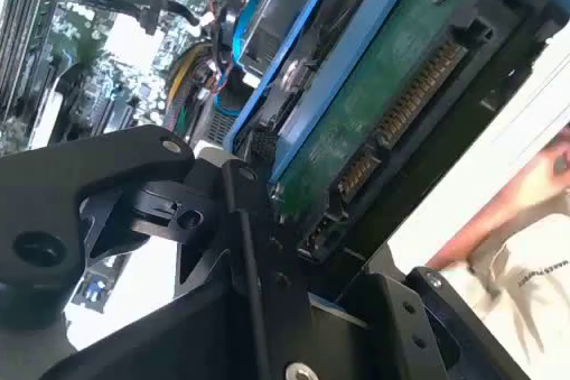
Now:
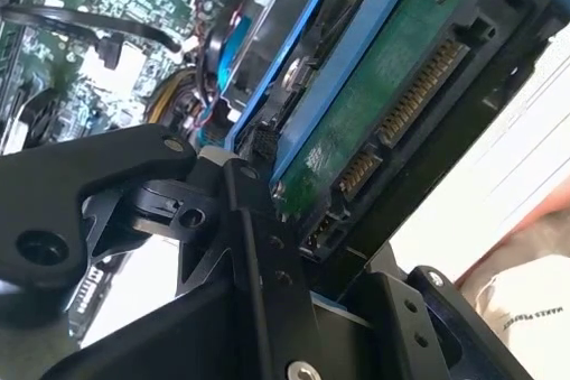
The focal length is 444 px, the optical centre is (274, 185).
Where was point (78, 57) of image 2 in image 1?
[103, 35]
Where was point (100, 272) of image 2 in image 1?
hidden
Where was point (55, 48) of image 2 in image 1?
[81, 27]
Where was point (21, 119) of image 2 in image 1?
[57, 89]
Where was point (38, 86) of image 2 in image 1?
[67, 62]
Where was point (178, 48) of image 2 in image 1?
[197, 22]
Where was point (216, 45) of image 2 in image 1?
[231, 18]
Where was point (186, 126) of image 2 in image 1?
[200, 97]
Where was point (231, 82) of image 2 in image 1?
[244, 52]
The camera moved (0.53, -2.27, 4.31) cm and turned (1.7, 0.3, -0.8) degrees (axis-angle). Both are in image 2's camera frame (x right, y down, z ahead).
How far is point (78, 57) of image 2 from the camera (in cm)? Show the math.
In image 1: (103, 35)
Lens distortion: small
Corrected for the turn = (103, 35) rotated by (-1.7, -0.3, 0.8) degrees = (104, 47)
Shift in x = 104 - 78 = 26 px
Pixels from centre = 104 - 274 = -170 px
Depth = (focal length * move right - pixels from centre * move ahead) / shift = (444 * 0.53 - (-170) * 4.31) / 26 = (235.32 - (-732.7)) / 26 = 968.02 / 26 = 37.2 cm
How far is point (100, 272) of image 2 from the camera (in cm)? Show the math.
In image 1: hidden, so can't triangulate
Depth by eye: about 42.8 cm
